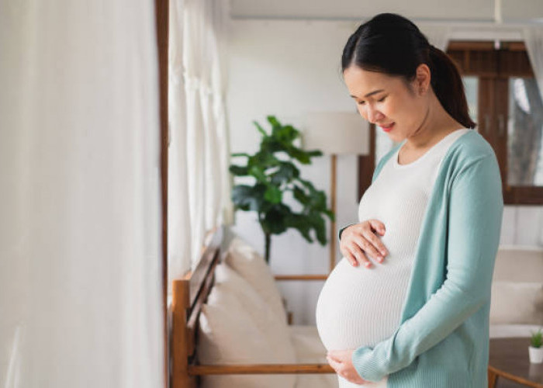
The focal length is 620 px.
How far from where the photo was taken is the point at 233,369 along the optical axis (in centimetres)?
215

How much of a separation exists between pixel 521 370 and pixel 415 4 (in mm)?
3492

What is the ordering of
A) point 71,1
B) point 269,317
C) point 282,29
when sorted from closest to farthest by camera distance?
point 71,1 → point 269,317 → point 282,29

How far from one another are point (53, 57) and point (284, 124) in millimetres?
4253

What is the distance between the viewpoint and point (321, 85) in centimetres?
520

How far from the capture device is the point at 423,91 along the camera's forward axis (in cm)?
126

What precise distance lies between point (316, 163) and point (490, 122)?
1604mm

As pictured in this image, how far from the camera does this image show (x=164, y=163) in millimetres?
1725

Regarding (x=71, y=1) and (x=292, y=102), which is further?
(x=292, y=102)

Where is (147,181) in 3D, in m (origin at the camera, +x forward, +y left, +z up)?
(1.32, 0.27, 0.03)

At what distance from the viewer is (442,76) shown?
51.7 inches

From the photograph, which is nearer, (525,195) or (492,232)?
(492,232)

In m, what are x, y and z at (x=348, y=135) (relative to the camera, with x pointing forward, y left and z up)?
(4.59, -0.58, 0.44)

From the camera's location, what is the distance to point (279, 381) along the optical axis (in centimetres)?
243

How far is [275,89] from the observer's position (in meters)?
5.17

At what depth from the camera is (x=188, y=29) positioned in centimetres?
291

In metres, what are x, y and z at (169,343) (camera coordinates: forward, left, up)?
(2.12, 0.35, -0.51)

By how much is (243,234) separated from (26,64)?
4343 millimetres

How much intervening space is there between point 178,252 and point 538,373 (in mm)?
1642

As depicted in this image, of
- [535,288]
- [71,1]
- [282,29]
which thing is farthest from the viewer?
[282,29]

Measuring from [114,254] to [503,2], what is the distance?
5029mm

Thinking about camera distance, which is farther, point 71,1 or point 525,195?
point 525,195

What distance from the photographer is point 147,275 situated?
1.32 m
